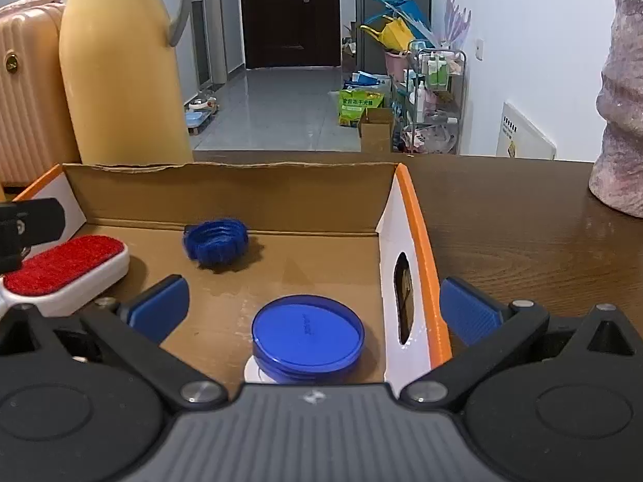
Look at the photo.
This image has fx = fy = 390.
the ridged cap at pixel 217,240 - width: 52 mm
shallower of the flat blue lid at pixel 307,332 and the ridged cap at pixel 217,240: the flat blue lid
